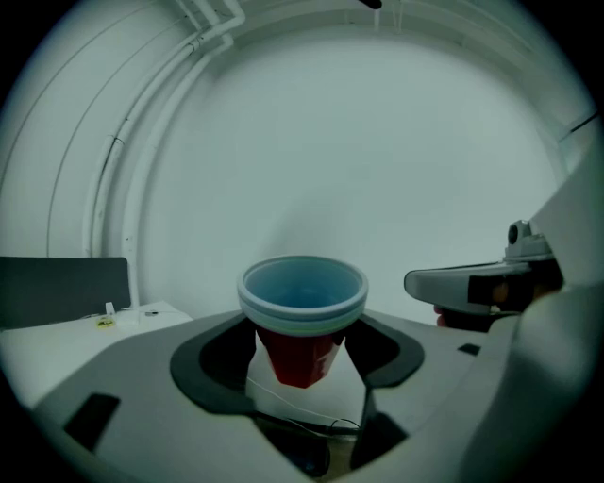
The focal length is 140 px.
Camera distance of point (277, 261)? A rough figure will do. Roughly 4in
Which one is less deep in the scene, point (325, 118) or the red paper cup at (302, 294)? The red paper cup at (302, 294)
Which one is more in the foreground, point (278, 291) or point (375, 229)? Point (278, 291)
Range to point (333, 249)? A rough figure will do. Roughly 19in
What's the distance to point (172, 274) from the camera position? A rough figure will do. Roughly 26in
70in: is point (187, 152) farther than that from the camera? No
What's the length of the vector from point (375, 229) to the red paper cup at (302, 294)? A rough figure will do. Roughly 16in
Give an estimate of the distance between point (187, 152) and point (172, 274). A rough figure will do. Roughly 31in
